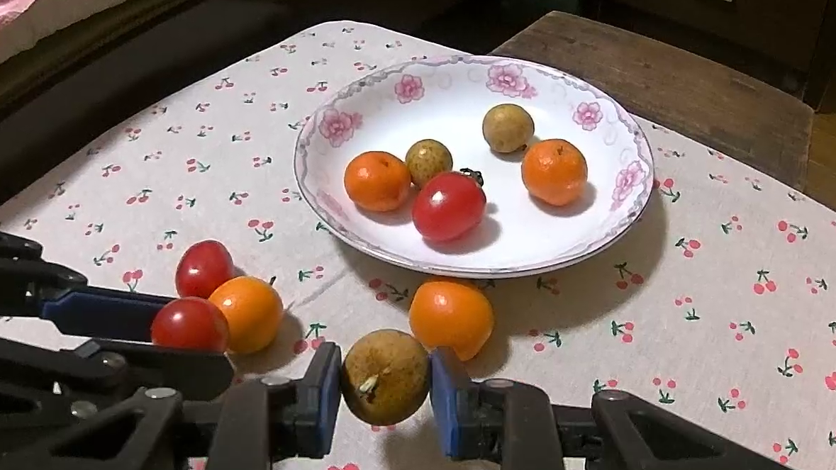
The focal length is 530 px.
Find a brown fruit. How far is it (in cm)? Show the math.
Position in the image: (386, 376)
Opposite edges: (385, 329), (385, 426)
Size in the image = 426 − 329 = 97 px
Actual size ≈ 2.7 cm
Distance = focal length × actual size ÷ size in the image = 530 × 2.7 ÷ 97 = 14.8 cm
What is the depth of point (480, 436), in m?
0.101
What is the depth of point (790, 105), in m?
0.335
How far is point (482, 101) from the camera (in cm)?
32.4
